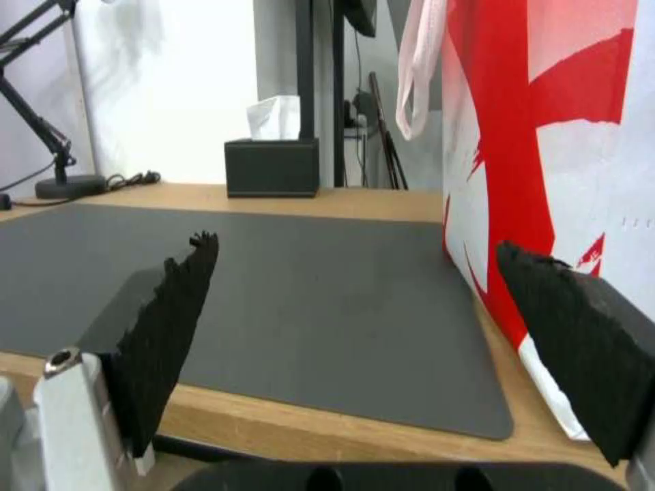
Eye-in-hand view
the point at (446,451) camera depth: 7.6 inches
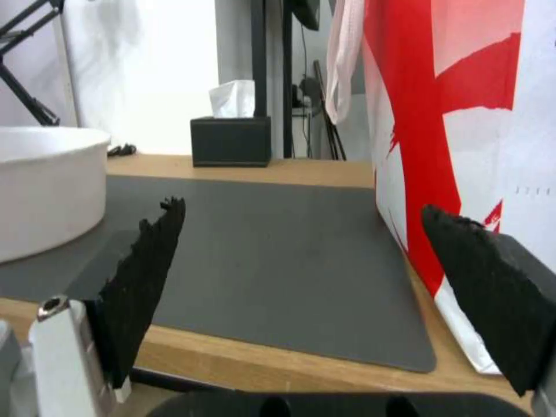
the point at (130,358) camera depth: 3.4 inches
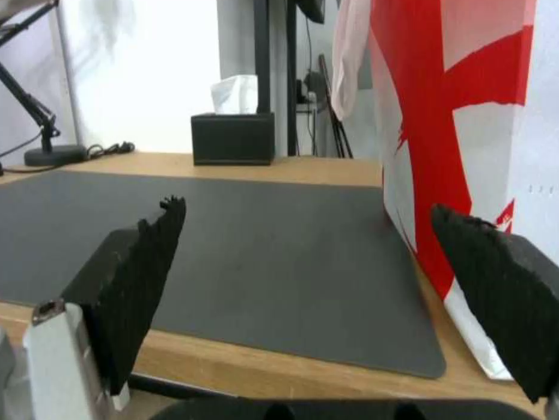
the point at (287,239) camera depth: 15.1 inches
